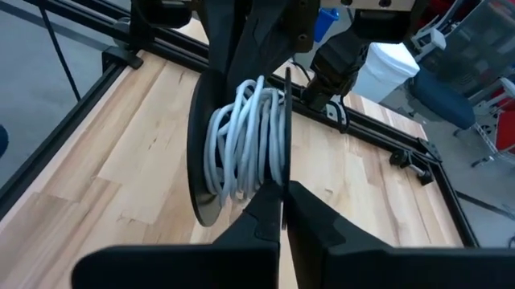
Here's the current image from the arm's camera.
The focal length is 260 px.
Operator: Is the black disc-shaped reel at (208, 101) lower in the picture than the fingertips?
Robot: no
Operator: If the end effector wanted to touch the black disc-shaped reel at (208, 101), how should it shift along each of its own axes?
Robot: left by 3.3 centimetres, then up by 3.4 centimetres, then forward by 1.8 centimetres
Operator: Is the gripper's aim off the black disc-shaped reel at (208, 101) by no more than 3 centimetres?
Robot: no
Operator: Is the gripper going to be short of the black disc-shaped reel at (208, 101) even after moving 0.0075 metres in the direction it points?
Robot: yes
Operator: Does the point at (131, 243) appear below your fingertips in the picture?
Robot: yes
